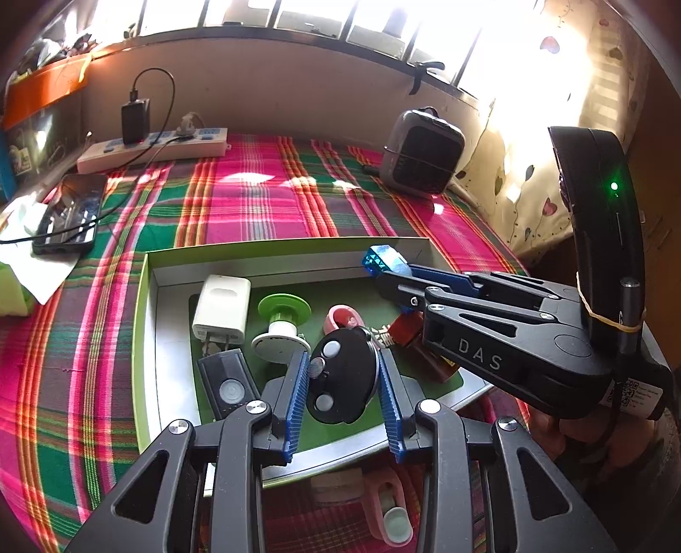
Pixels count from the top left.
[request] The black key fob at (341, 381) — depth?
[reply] 4.3 inches
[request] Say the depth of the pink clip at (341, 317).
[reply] 7.0 inches
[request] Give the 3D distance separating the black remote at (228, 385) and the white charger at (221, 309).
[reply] 2.0 inches
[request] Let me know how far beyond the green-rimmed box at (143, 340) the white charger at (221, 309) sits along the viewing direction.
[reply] 1.3 inches
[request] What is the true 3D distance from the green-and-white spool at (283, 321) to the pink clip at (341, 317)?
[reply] 1.7 inches
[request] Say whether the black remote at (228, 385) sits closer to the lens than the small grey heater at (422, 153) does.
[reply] yep
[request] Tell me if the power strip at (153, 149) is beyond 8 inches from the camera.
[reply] yep
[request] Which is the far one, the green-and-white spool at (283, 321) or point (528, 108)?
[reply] point (528, 108)
